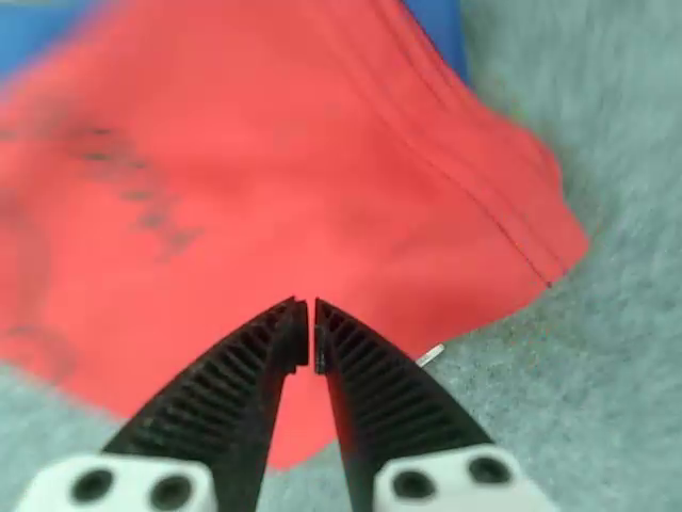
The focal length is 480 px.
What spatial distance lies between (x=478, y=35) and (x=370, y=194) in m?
0.07

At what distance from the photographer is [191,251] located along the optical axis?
17.6 centimetres

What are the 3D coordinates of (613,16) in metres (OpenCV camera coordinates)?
(0.093, -0.079, 0.162)

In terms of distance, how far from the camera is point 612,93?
169 millimetres

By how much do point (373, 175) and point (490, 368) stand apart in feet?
0.33

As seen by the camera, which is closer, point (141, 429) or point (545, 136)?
point (141, 429)

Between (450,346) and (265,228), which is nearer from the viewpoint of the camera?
(265,228)

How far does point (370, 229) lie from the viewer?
177 mm

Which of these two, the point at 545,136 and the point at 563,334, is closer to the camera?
the point at 545,136

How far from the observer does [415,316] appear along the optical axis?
0.18m

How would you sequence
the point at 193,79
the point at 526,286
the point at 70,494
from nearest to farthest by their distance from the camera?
the point at 70,494
the point at 193,79
the point at 526,286

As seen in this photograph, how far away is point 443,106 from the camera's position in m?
0.17

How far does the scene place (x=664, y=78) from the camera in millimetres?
167

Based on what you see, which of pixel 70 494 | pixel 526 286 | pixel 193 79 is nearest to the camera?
pixel 70 494

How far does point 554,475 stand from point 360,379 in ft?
0.57

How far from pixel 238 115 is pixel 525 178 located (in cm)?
10.5

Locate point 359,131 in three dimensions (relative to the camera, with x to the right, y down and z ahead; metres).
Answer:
(0.009, -0.042, 0.171)

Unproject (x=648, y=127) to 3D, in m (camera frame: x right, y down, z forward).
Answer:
(0.111, -0.044, 0.172)

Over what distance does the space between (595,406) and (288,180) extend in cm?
16.5

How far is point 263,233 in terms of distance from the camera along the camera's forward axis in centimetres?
17.6

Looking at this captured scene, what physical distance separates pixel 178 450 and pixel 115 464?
0.01m

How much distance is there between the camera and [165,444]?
81 mm

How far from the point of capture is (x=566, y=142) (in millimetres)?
174
